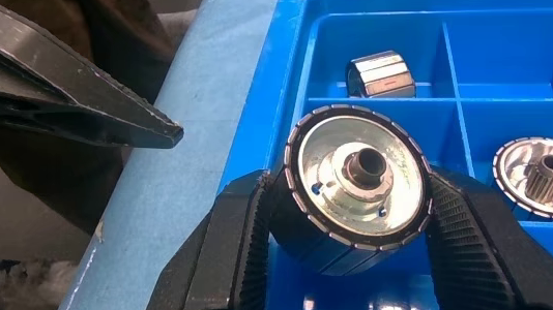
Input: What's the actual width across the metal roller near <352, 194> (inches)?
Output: approx. 1.3 in
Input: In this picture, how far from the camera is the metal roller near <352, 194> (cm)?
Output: approx. 8.7 cm
